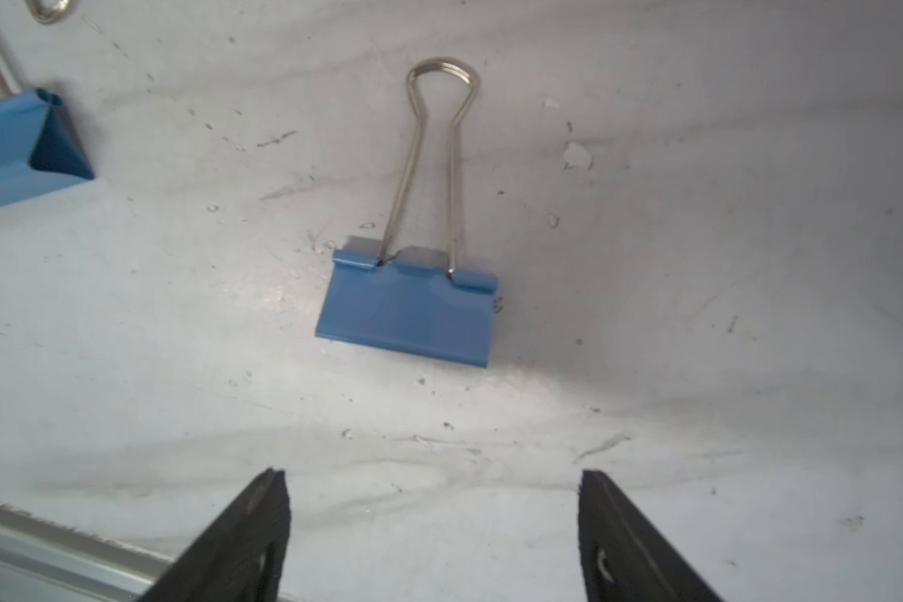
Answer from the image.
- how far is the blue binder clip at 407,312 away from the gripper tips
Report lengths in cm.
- It's 4.5 centimetres.
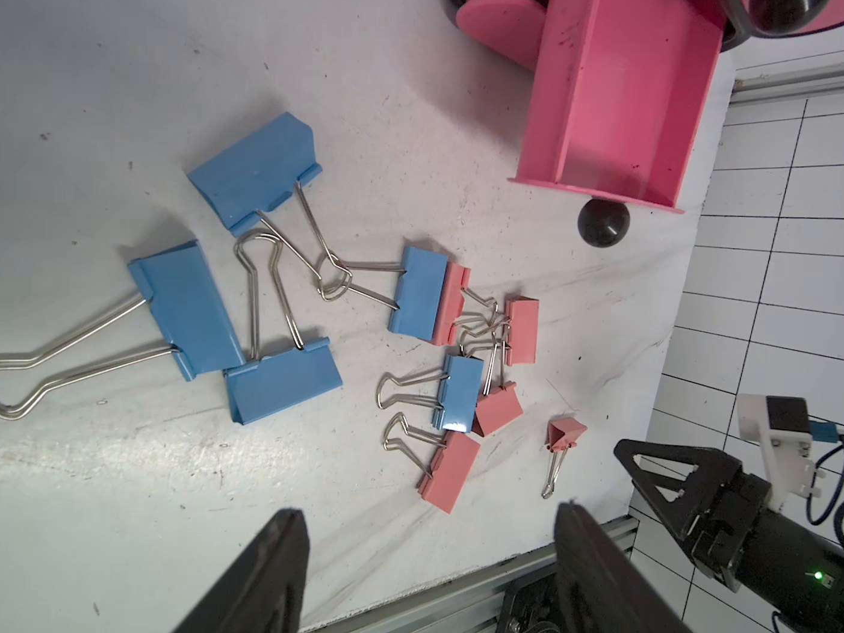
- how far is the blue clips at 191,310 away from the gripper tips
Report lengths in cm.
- It's 12.1 centimetres.
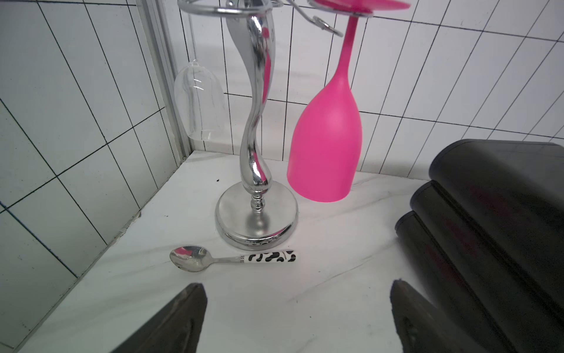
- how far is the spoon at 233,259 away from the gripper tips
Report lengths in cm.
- It's 22.7 centimetres.
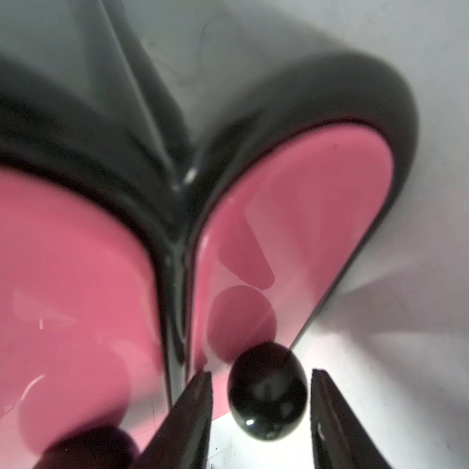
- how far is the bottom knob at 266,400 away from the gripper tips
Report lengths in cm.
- It's 0.8 centimetres.
